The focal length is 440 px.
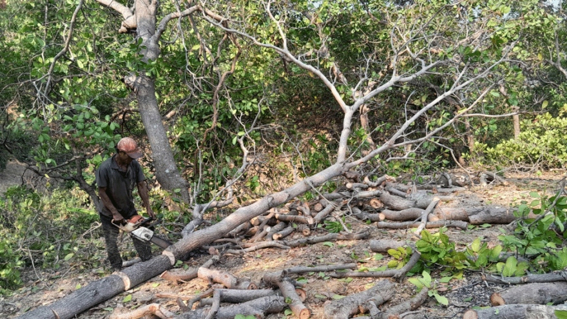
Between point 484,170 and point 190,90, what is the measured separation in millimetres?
5051

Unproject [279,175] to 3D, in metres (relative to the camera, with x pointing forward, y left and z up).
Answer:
(7.46, 0.06, -0.28)

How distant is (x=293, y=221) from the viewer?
5.71 metres

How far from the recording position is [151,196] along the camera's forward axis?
6367 millimetres

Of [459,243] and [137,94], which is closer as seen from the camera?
[459,243]

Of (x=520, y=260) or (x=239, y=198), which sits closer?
(x=520, y=260)

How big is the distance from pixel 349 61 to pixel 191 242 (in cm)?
639

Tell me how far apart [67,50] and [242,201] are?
3254 mm

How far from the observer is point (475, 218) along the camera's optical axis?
492 cm

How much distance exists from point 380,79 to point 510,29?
259 centimetres

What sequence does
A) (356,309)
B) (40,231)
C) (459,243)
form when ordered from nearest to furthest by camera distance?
1. (356,309)
2. (459,243)
3. (40,231)

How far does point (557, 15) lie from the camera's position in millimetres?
9695

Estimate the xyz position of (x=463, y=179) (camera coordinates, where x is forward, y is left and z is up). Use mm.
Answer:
(7078, -2922, -324)

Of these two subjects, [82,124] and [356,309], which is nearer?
[356,309]

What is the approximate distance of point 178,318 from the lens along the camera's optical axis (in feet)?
10.9

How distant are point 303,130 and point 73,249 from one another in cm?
619

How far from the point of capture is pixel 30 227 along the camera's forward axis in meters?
5.68

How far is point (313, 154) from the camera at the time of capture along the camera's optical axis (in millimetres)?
6926

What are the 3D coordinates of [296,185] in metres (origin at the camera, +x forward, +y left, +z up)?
(5.49, -0.16, -0.32)

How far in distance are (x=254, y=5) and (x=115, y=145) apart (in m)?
3.26

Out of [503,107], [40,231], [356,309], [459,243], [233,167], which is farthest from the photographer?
[503,107]

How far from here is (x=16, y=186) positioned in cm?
639

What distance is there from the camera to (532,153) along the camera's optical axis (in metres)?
8.20
